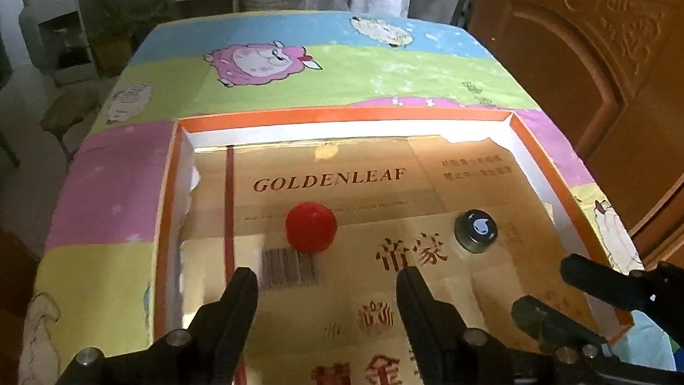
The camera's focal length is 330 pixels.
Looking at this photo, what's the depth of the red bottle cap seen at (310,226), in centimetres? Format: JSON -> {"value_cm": 18.6}
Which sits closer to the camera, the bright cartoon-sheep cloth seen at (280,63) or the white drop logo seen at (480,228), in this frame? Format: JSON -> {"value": "white drop logo"}
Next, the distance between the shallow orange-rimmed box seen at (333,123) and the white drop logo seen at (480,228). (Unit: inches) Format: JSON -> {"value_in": 5.3}
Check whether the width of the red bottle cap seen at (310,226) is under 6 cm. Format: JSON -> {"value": true}
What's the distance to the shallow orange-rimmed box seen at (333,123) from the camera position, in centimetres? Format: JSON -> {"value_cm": 25.1}
